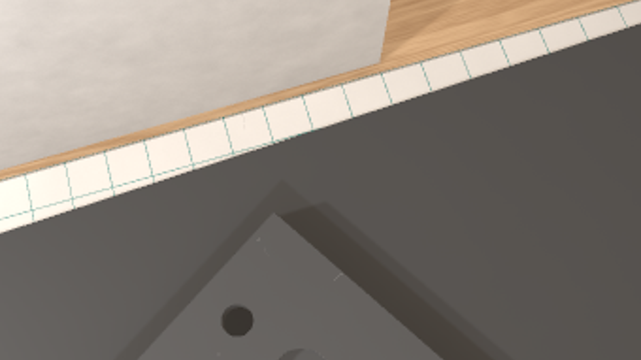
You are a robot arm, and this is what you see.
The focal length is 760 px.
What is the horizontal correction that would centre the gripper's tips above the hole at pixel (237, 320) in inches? 2.0
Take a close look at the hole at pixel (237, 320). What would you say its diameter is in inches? 0.5
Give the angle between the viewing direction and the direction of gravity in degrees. 17
